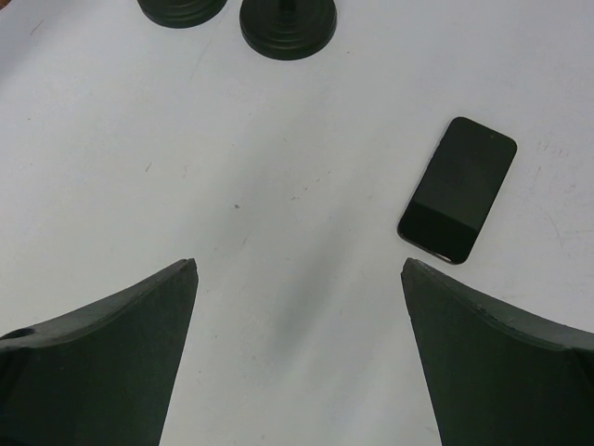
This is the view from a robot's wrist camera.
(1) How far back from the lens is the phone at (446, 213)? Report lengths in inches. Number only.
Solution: 13.8
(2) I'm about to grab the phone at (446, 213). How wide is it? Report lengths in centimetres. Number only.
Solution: 7.1
